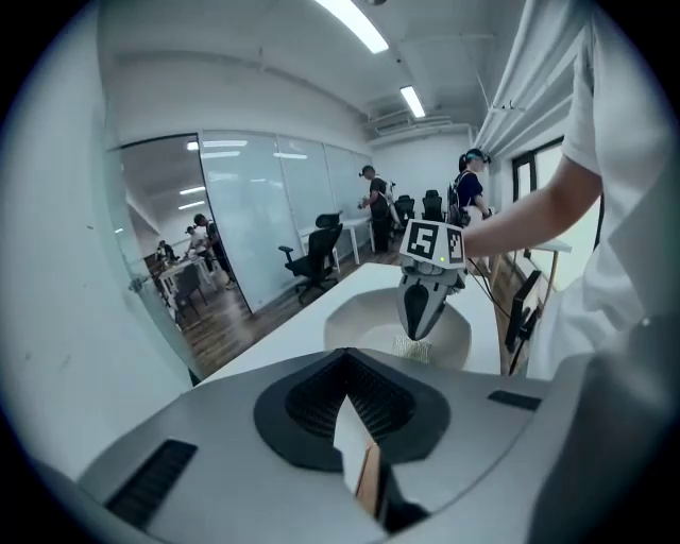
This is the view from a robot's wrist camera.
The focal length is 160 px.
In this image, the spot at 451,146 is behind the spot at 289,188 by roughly 0.79 m.
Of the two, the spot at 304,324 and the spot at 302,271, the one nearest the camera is the spot at 304,324.
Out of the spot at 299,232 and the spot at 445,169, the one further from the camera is the spot at 445,169.
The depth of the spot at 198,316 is 2.00 m.
